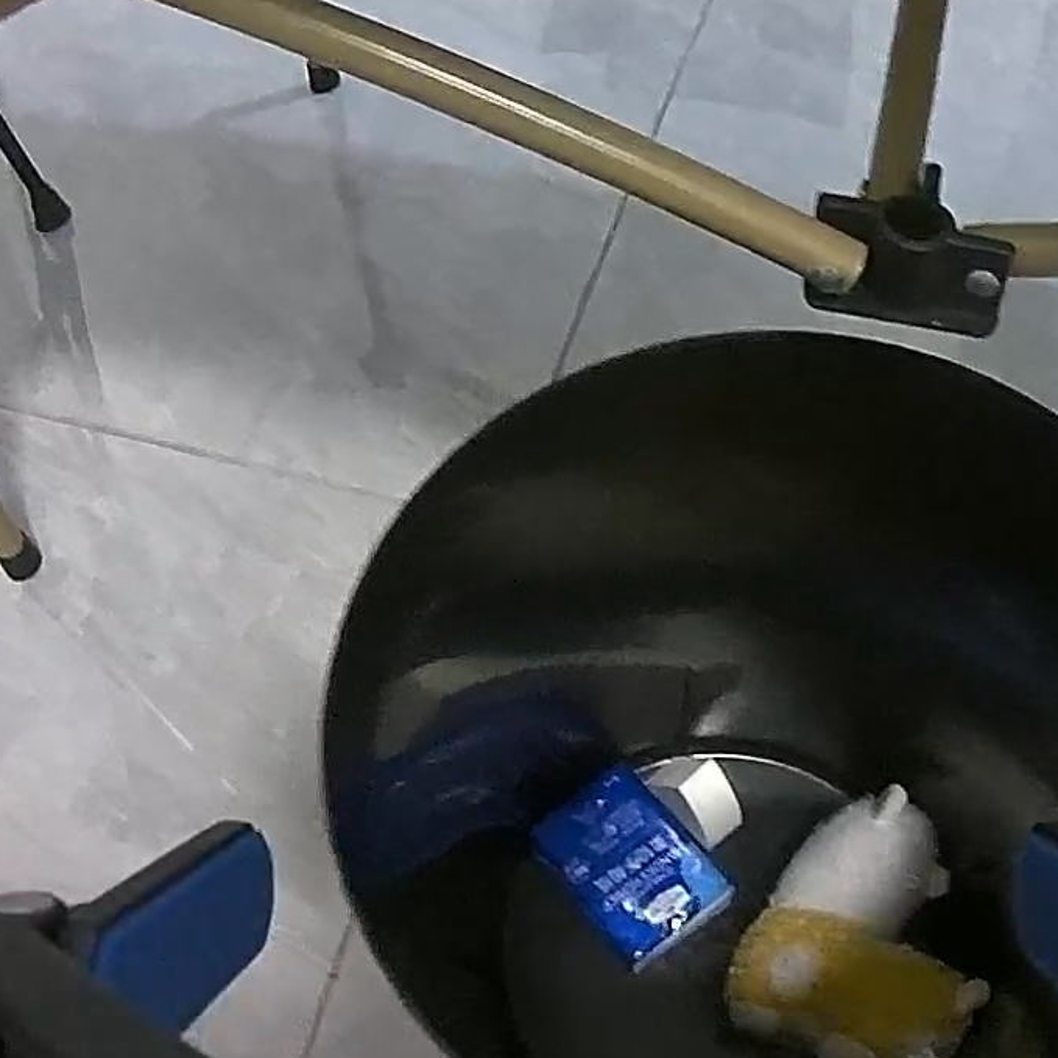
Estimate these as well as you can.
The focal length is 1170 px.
(1) How wide is the blue carton, so I know how far to open the claw (centimetres)? A rough figure will do. Answer in JSON.
Solution: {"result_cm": 8}
(2) Now find how far the blue carton at (620, 854) is from the round black trash bin at (820, 566). In centimetres, please. A rough figure will do. Answer in JSON.
Solution: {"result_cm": 17}
(3) The round black trash bin and the blue carton: which one is nearer to the camera? Answer in JSON.
Solution: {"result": "round black trash bin"}
